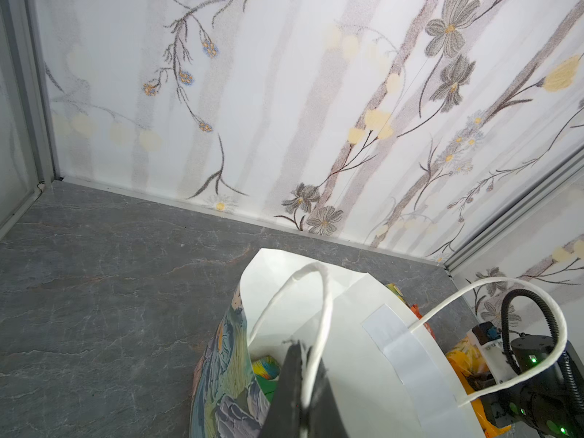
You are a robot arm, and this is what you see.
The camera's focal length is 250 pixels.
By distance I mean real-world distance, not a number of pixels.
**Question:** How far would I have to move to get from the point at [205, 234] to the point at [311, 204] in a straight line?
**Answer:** ~27.5cm

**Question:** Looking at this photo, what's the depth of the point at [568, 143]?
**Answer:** ~64.3cm

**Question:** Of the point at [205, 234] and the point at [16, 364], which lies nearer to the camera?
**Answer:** the point at [16, 364]

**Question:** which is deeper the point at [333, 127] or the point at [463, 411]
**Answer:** the point at [333, 127]

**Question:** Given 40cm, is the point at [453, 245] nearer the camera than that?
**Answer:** no

